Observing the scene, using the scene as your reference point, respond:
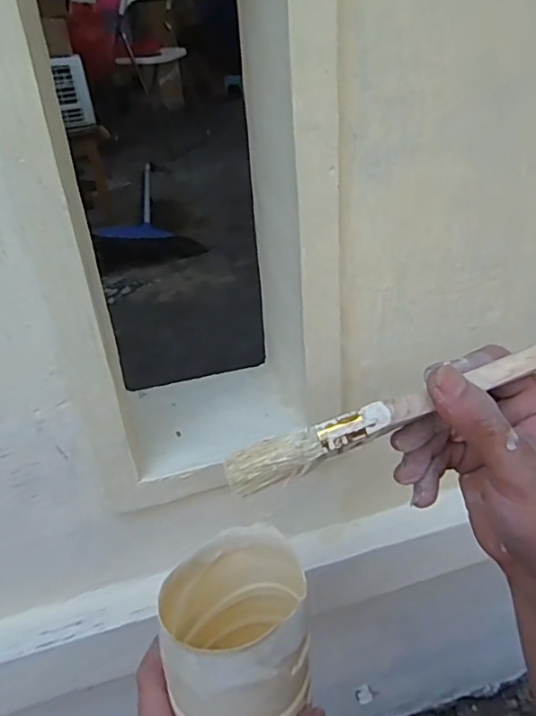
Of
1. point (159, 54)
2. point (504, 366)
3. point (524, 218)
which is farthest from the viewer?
point (159, 54)

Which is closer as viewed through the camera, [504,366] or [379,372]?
[504,366]

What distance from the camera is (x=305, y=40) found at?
332 millimetres

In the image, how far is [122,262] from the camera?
161.3 cm

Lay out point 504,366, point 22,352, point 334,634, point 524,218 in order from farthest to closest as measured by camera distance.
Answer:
1. point 334,634
2. point 524,218
3. point 22,352
4. point 504,366

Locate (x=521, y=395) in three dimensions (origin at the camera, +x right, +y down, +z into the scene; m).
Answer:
(0.131, 0.019, 0.291)

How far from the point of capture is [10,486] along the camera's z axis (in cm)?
45.1

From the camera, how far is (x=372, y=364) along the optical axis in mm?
481

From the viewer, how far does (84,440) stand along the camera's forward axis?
1.449ft

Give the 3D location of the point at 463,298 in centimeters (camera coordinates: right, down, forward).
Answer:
(16.7, -5.2, 47.8)

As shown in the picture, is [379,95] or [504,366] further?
[379,95]

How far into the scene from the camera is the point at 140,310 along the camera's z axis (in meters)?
1.42

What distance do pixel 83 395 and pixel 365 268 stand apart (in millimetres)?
233

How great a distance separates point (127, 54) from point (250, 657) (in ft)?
8.53

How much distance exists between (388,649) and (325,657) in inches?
3.27

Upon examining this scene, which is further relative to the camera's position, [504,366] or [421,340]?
[421,340]

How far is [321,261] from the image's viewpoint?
0.41 meters

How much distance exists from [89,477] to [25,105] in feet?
0.91

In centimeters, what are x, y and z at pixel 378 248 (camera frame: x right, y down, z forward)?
(8.5, -8.4, 42.8)

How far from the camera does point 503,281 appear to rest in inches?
18.90

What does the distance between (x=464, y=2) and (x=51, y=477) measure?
1.478 ft

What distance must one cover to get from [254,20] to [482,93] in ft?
0.55

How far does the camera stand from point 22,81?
30.6 centimetres
